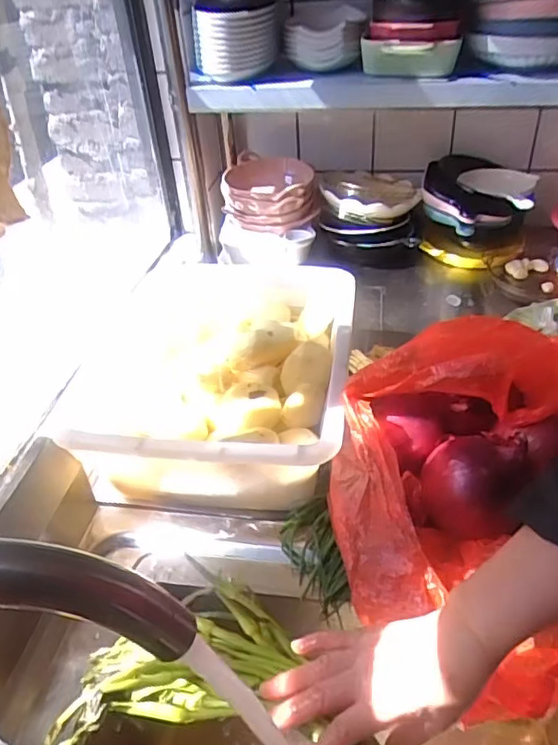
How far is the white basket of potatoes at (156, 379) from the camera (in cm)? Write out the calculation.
Edge pixels: (48, 425), (343, 425)
True size ≈ 37.6 cm
Size in the image = 343 − 48 = 295 px
Focal length ≈ 570 px
Depth = focal length × true size / size in the image = 570 × 37.6 / 295 = 72.7 cm
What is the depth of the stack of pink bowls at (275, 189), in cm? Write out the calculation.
Edge pixels: (221, 193), (317, 193)
True size ≈ 16.5 cm
Size in the image = 317 − 221 = 96 px
Depth = focal length × true size / size in the image = 570 × 16.5 / 96 = 98.0 cm
